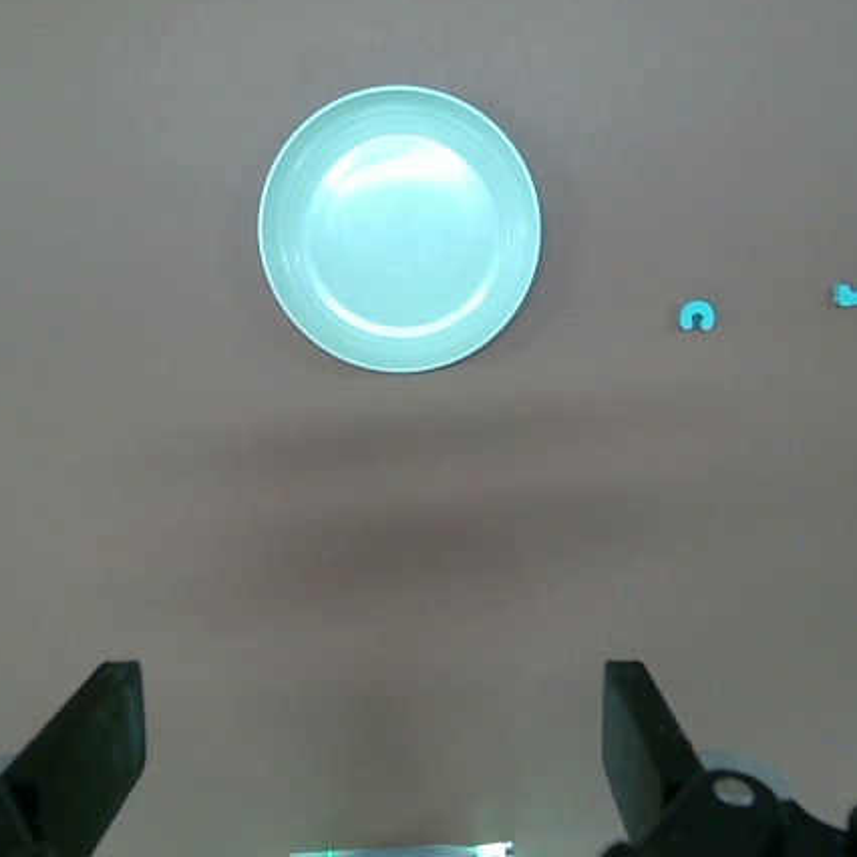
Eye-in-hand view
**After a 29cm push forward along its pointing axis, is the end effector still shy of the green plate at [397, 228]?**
Yes.

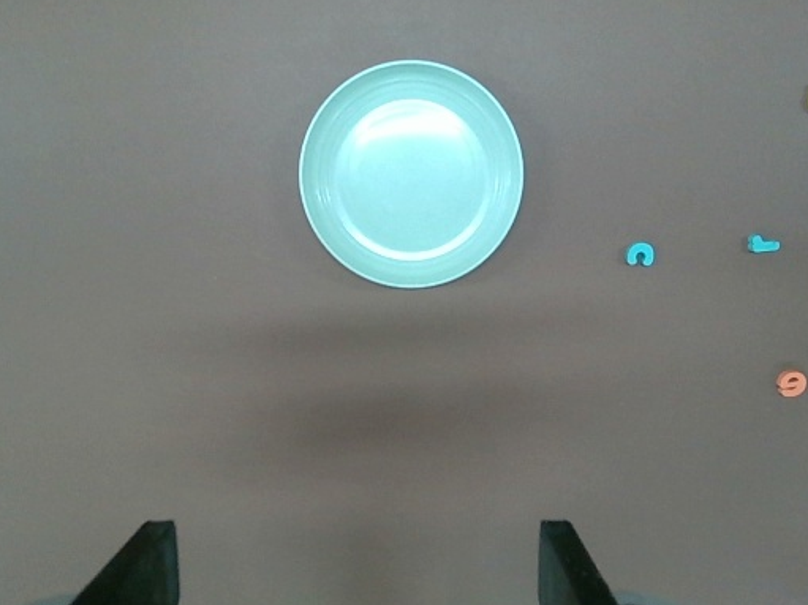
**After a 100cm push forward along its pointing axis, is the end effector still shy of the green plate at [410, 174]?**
No.

